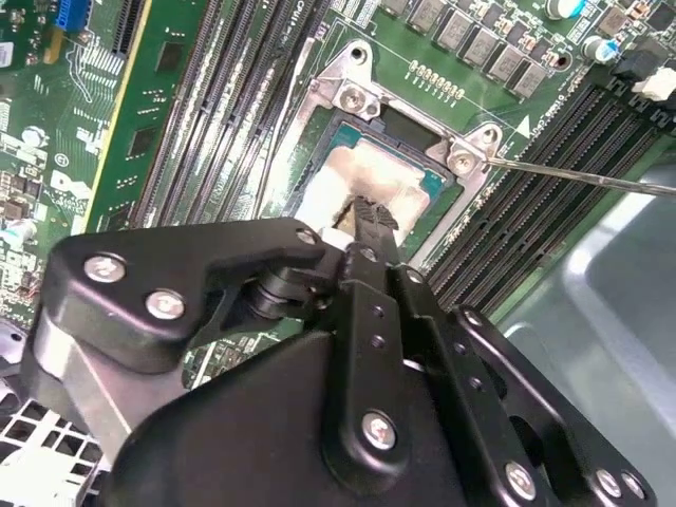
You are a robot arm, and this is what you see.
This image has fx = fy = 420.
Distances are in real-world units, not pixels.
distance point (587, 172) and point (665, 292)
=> That's roughly 0.050 m.
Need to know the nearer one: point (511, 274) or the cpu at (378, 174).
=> The cpu at (378, 174) sits closer.
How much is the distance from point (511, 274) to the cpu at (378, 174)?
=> Just about 0.078 m.
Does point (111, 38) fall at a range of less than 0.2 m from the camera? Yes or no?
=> Yes
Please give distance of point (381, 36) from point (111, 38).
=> About 0.090 m.
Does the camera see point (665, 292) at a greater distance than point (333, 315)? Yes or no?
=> Yes
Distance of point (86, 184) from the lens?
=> I'd say 0.166 m.
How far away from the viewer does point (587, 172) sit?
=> 0.157 m, roughly.
